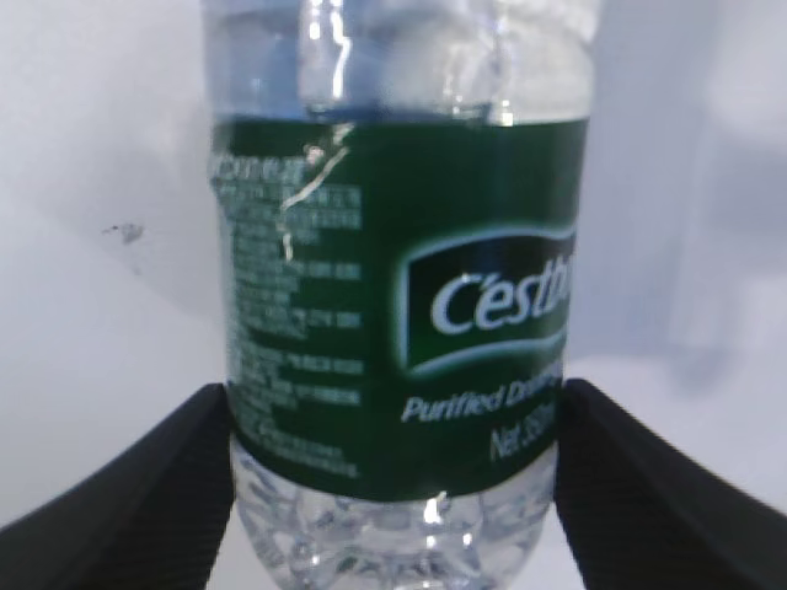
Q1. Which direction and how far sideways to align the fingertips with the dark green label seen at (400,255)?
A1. 0.1 cm to the right.

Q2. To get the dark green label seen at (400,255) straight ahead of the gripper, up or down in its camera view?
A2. Up.

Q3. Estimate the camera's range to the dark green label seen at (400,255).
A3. 7.8 cm.

